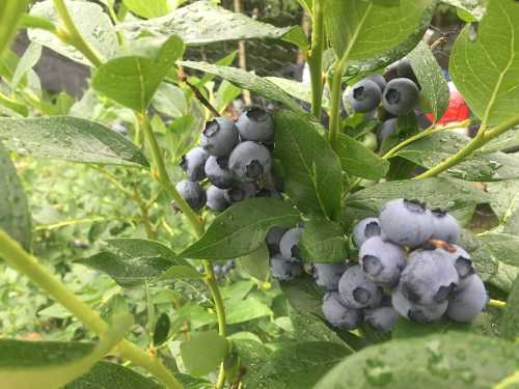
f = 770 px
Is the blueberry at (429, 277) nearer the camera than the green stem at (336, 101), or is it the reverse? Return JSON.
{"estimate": "blueberry"}
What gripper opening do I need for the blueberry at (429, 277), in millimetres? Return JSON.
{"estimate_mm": 16}
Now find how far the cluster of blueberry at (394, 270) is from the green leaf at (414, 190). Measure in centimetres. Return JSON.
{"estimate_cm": 4.7}
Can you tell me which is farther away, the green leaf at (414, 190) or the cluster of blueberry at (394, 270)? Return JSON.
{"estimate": "green leaf"}
